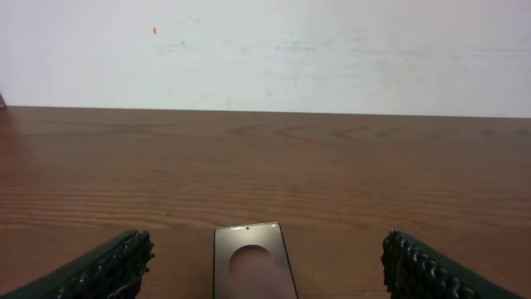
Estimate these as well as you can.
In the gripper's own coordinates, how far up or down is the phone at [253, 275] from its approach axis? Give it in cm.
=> 15.5 down
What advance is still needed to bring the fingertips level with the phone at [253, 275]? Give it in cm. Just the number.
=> 11.2
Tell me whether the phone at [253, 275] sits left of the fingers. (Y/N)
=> Y
